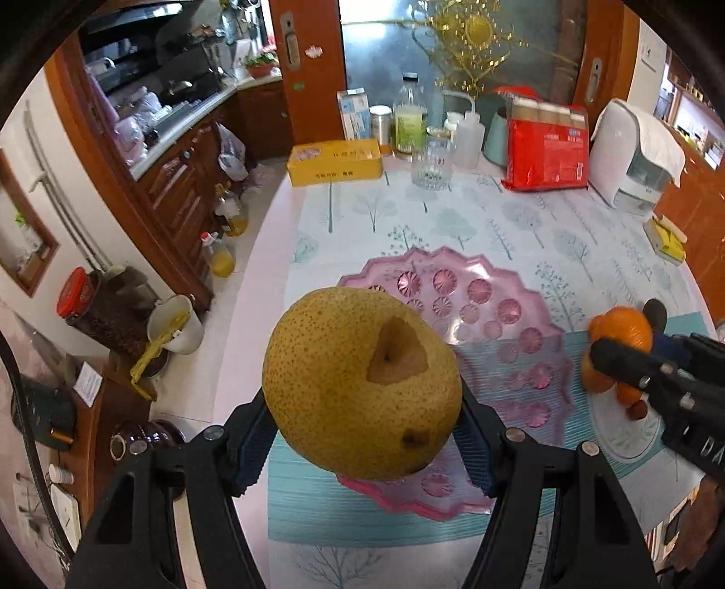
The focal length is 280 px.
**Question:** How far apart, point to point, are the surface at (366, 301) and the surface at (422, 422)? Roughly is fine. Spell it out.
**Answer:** Four centimetres

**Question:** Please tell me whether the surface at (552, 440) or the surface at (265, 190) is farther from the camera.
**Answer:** The surface at (265, 190)

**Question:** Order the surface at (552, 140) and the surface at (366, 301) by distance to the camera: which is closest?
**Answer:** The surface at (366, 301)

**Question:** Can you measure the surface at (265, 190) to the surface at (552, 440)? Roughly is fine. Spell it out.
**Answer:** One hundred ninety-six centimetres

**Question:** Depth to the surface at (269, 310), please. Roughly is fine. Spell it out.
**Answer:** Thirty-six centimetres

